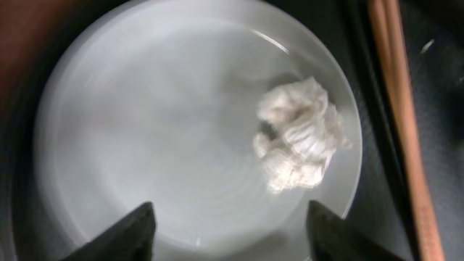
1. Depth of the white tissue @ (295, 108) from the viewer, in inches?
It's about 6.0 inches away.
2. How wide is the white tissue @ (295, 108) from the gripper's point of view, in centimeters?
Around 5.9 centimeters, I'd say.
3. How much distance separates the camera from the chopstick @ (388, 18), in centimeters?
13.9 centimeters.
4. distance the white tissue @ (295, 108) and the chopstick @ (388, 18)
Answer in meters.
Somewhere around 0.075 meters.
